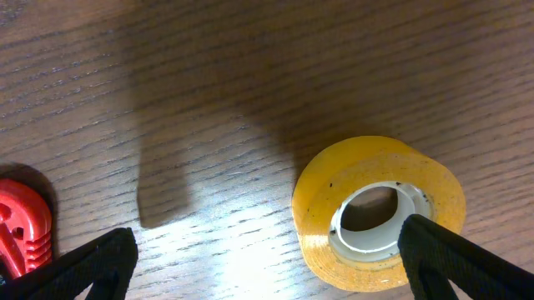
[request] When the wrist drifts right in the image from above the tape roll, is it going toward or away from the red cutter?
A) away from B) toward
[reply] A)
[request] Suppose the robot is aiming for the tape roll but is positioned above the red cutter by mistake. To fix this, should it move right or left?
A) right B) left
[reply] A)
